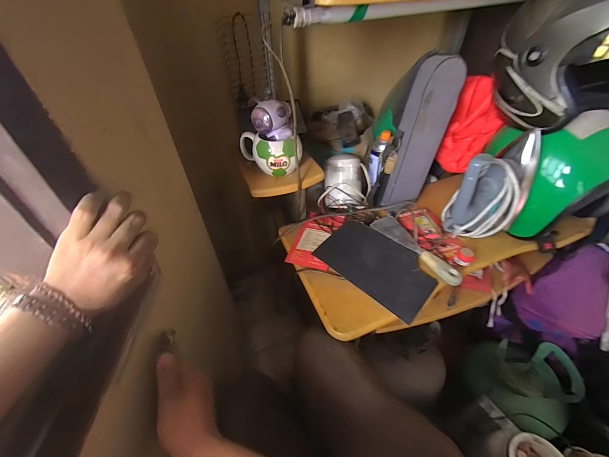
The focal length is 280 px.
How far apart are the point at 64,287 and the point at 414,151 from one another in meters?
0.575

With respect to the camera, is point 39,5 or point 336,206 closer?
point 39,5

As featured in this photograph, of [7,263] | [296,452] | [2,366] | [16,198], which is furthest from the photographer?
[296,452]

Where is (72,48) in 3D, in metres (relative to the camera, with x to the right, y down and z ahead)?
(-0.246, -0.190, 0.294)

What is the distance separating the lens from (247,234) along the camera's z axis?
3.746 feet

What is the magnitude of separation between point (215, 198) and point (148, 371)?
0.759m

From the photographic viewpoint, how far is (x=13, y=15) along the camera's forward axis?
22.8cm

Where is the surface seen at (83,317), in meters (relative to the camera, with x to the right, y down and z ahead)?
(-0.207, 0.083, 0.260)

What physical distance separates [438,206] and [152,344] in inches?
26.31

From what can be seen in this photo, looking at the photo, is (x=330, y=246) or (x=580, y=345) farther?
(x=580, y=345)

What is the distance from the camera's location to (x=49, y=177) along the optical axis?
242mm

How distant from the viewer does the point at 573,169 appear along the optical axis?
1.721ft

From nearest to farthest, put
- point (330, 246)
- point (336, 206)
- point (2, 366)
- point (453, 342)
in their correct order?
point (2, 366)
point (330, 246)
point (336, 206)
point (453, 342)

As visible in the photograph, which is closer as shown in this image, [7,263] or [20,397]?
[20,397]

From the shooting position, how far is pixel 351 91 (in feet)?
3.493

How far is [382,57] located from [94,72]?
97.1 centimetres

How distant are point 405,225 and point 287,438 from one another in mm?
463

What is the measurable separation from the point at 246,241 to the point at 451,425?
34.37 inches

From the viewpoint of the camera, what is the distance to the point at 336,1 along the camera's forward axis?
0.403 meters

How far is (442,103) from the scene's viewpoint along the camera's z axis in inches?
19.71

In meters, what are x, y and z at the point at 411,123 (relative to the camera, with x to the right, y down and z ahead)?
(0.206, -0.201, 0.532)

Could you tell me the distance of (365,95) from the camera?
3.586 feet

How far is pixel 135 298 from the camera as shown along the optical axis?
1.129 ft
